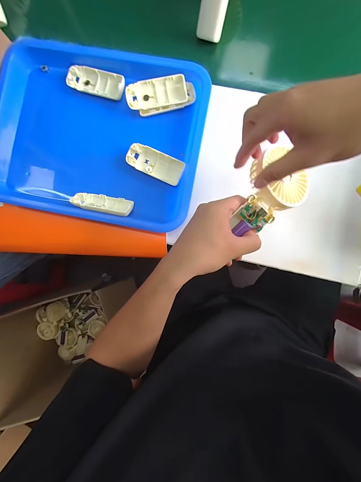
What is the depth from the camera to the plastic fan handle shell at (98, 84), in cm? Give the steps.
Edges: (66, 74), (124, 89)
True size across the line of sight ~ 11.4 cm
Size in pixels = sqrt((124 - 66)**2 + (89 - 74)**2) = 60 px
Focal length ~ 210 px
Depth = focal length * true size / size in pixels = 210 * 11.4 / 60 = 39.9 cm
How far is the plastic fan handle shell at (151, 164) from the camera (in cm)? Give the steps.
Edges: (127, 151), (181, 175)
True size across the line of sight ~ 11.0 cm
Size in pixels = sqrt((181 - 127)**2 + (175 - 151)**2) = 59 px
Depth = focal length * true size / size in pixels = 210 * 11.0 / 59 = 39.2 cm
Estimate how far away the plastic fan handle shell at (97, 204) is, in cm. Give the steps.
Edges: (69, 197), (132, 209)
True size across the line of sight ~ 11.7 cm
Size in pixels = sqrt((132 - 69)**2 + (209 - 197)**2) = 64 px
Depth = focal length * true size / size in pixels = 210 * 11.7 / 64 = 38.4 cm
